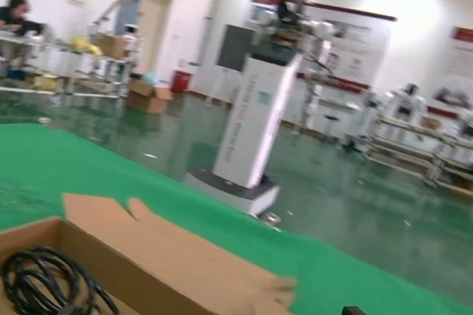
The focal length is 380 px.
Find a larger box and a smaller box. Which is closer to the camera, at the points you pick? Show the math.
Larger box: at (181, 290), depth ~ 39.5 cm
Smaller box: at (145, 97), depth ~ 563.7 cm
Compare the depths: 39.5 < 563.7
Closer: larger box
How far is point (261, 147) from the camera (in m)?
2.489
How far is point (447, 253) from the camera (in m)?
3.214
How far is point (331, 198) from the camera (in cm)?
389.3
